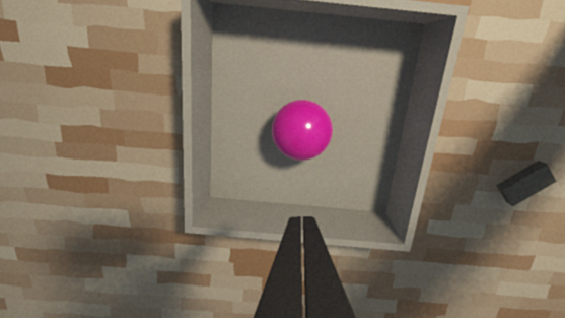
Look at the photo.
Gripper needs to face the bin @ (327,63). What's the shift across and up/down, in cm? -> Lining up the fingers on the bin @ (327,63) means moving them 2.6 centimeters to the right and 7.1 centimeters up.
offset fingertips→the spot at (205,130), gripper frame, all three axes
In cm, please. -> The arm brings its fingertips to the spot at (205,130) by translating the gripper 9.2 centimeters to the left, 0.8 centimeters up and 15.2 centimeters forward.
Project the fingertip-to-bin @ (327,63) vector onto the approach axis: how long is it, in cm? -> To be level with the bin @ (327,63), the gripper must still advance 17.0 centimeters.
Does the block @ (526,183) lie left or right of the jaws? -> Compared with the jaws, the block @ (526,183) is off to the right.
how much do i slide the jaws over and up or down so they're lined up on the spot at (155,288)
In cm, please. -> Lining the jaws up with the spot at (155,288) requires a translation of 18.0 centimeters to the left and 20.0 centimeters down.
